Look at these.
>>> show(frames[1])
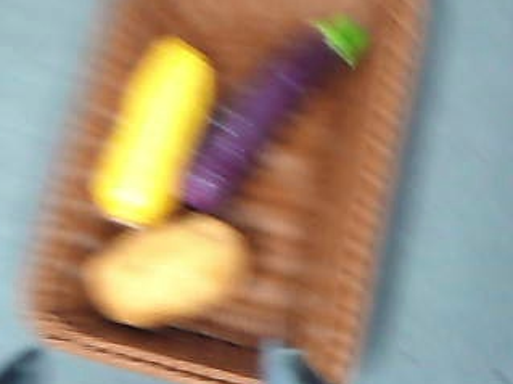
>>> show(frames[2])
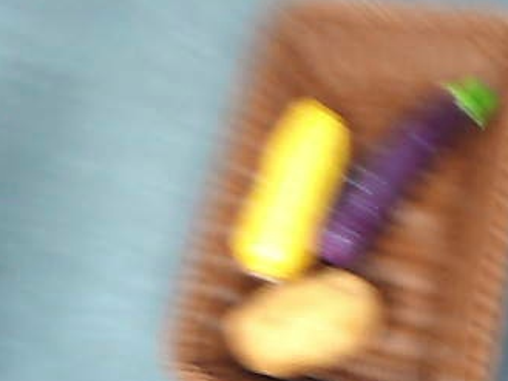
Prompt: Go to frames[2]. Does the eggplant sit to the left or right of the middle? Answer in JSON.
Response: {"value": "right"}

